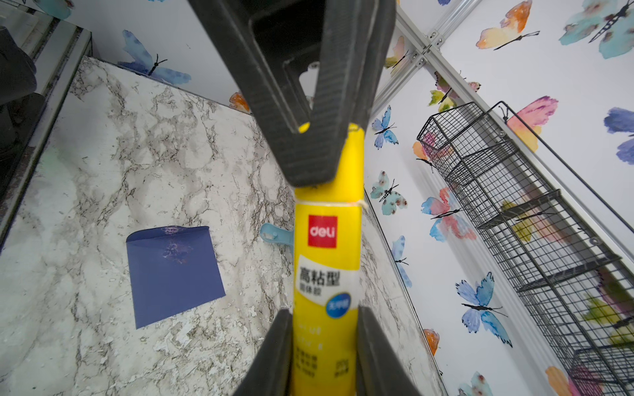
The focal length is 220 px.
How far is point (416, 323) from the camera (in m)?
0.588
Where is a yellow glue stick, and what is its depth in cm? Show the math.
Position in the image: (327, 209)
Endpoints: (294, 259), (360, 260)
Apparent span = sqrt((360 - 294)**2 + (260 - 259)**2) = 66 px
Real span ~ 2.0 cm
Depth = focal length * real span / apparent span = 220 * 2.0 / 66 = 6.7 cm
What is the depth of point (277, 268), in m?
0.428
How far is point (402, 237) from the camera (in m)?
0.680
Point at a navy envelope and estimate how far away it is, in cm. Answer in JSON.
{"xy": [175, 274], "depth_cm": 32.4}
